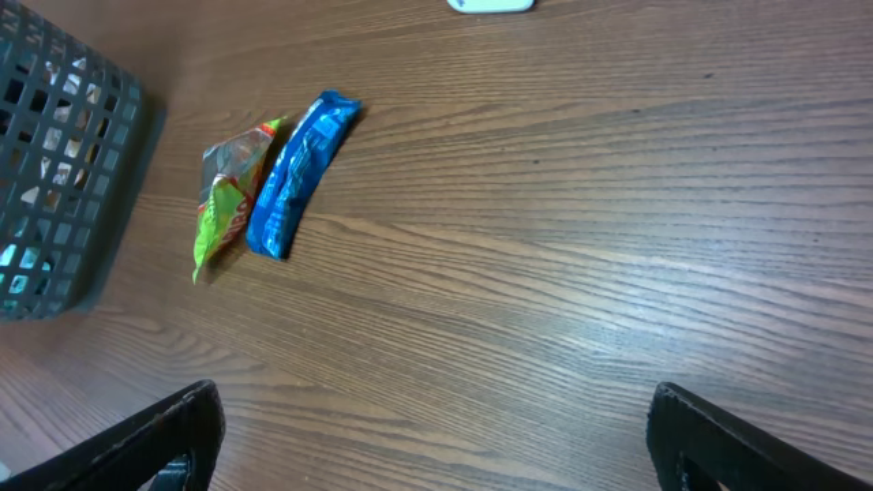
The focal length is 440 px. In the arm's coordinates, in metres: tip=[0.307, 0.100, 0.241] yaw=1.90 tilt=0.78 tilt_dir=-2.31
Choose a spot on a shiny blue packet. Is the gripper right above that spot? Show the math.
Shiny blue packet: pixel (310, 149)
Spot straight below the gripper: (586, 368)
Offset right in the image ≈ -0.252 m
Offset up in the image ≈ 0.213 m
Image right, in the arm's axes = (cos(yaw), sin(yaw)) = (cos(1.90), sin(1.90)) = (-0.323, 0.946)
Image up, in the arm's axes = (-sin(yaw), cos(yaw)) = (-0.946, -0.323)
Move = offset right * image right + offset up * image up = -0.252 * (-0.323, 0.946) + 0.213 * (-0.946, -0.323) = (-0.120, -0.307) m
Goal = tip + move = (0.307, 0.100) + (-0.120, -0.307) = (0.187, -0.207) m
Length of the move = sqrt((-0.120)^2 + (-0.307)^2) = 0.330 m
Lined up (within 0.02 m)? 0.330 >= 0.02, so no
